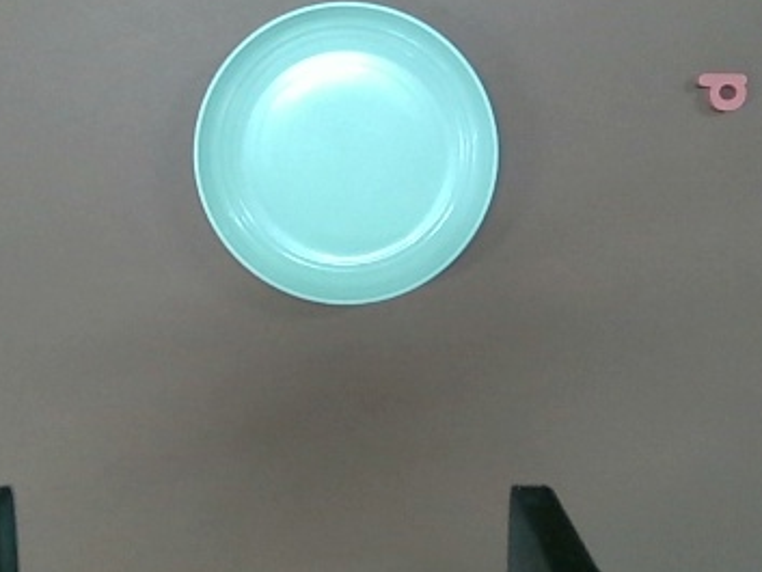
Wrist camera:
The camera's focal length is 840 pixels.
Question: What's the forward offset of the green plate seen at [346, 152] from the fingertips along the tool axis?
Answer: Roughly 403 mm.

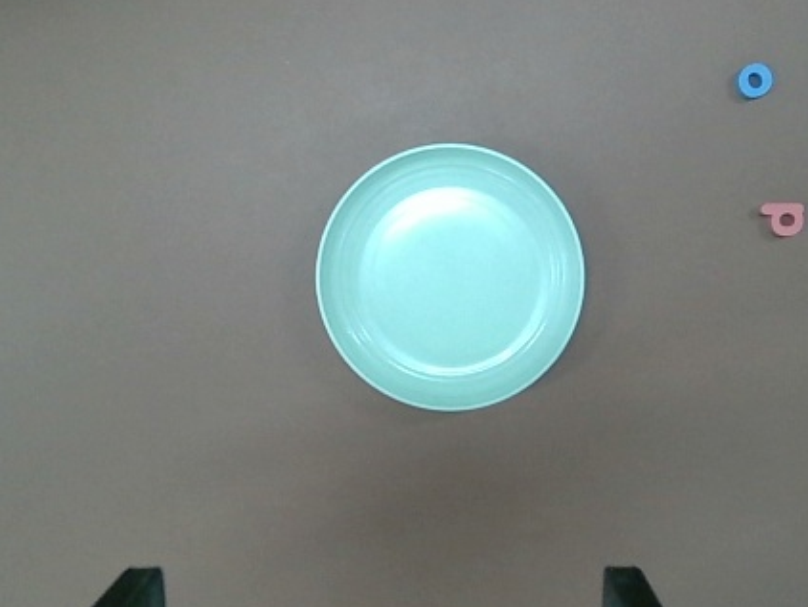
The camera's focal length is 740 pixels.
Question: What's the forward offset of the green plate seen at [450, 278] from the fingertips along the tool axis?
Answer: Roughly 406 mm.

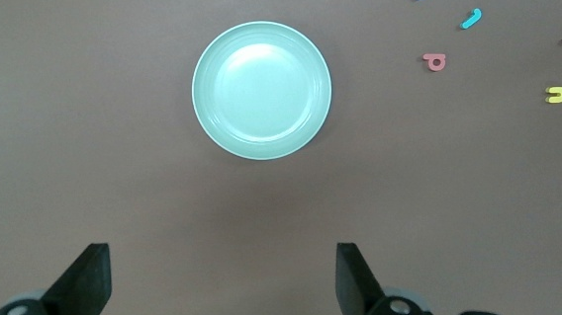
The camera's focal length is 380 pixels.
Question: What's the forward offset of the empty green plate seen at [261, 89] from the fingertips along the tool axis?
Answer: Roughly 404 mm.

